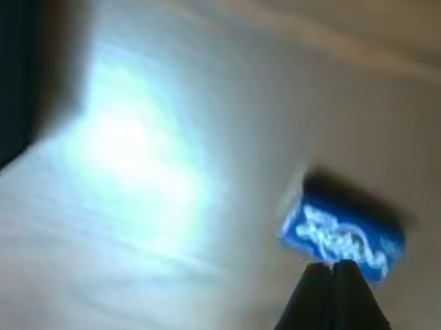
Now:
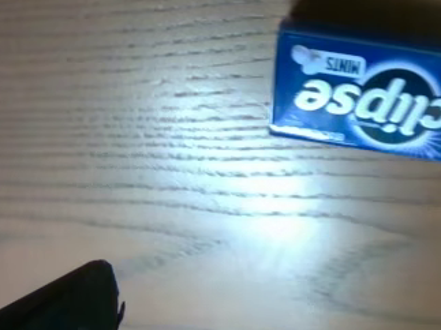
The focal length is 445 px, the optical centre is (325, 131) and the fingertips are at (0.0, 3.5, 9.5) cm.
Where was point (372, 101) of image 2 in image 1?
[333, 238]
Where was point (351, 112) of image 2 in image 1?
[321, 241]
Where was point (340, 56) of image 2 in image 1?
[326, 214]
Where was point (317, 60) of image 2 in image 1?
[314, 213]
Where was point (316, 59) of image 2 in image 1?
[314, 212]
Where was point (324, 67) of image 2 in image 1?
[317, 217]
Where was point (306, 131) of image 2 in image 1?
[296, 243]
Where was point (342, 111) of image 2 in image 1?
[317, 239]
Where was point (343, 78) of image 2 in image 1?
[323, 225]
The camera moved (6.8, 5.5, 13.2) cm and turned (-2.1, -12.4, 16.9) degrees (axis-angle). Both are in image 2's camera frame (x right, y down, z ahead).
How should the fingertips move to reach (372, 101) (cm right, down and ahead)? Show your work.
Match in image 1: (333, 238)
Lens distortion: small
With the camera's turn undone = (333, 238) rotated by (2.1, 12.4, -16.9) degrees = (459, 203)
Disparity in y = 203 - 101 = 102 px
Pixels from centre = 203 - 131 = 72 px
Depth = (focal length · move down - pixels from centre · move ahead) / disparity = (445 · 5.5 - 72 · 13.2) / 102 = (2447.5 - 950.4) / 102 = 1497.1 / 102 = 14.7 cm
Right of the camera = (x - centre x) · depth / focal length = (372 - 325) · 14.7 / 445 = 1.6 cm
Down from the camera = (y - centre y) · depth / focal length = (101 - 131) · 14.7 / 445 = -1.0 cm
From the fingertips = (right, down, depth) - fingertips = (1.6, -1.0, 14.7) - (0.0, 3.5, 9.5) = (1.6, -4.5, 5.2) cm
Would closing now pinch that exact spot? no
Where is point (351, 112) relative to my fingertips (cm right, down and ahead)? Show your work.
Match in image 1: (321, 241)
Lens distortion: small
With the camera's turn undone = (321, 241) rotated by (2.1, 12.4, -16.9) degrees = (448, 209)
Disparity in x = 448 - 351 = 97 px
Pixels from centre = 448 - 325 = 123 px
Depth = (focal length · move right - pixels from centre · move ahead) / disparity = (445 · 6.8 - 123 · 13.2) / 97 = (3026 - 1623.6) / 97 = 1402.4 / 97 = 14.5 cm
Right of the camera = (x - centre x) · depth / focal length = (351 - 325) · 14.5 / 445 = 0.8 cm
Down from the camera = (y - centre y) · depth / focal length = (112 - 131) · 14.5 / 445 = -0.6 cm
From the fingertips = (right, down, depth) - fingertips = (0.8, -0.6, 14.5) - (0.0, 3.5, 9.5) = (0.8, -4.1, 5.0) cm
Would closing now pinch that exact spot? no
